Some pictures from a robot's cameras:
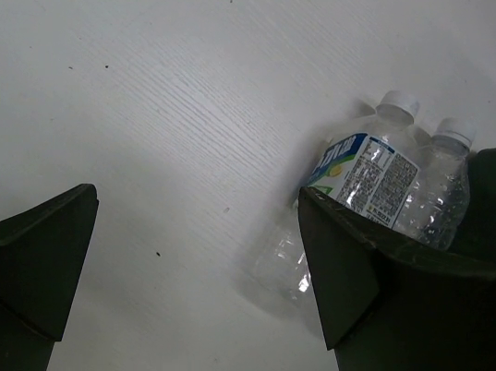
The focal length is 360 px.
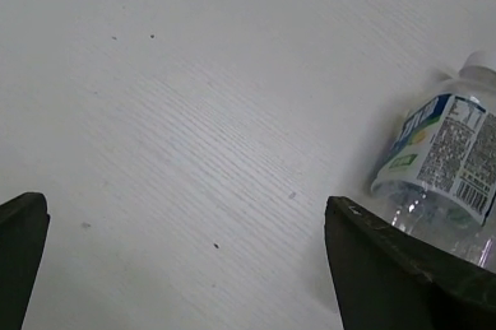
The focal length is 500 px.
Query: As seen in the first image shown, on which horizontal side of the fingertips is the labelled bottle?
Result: right
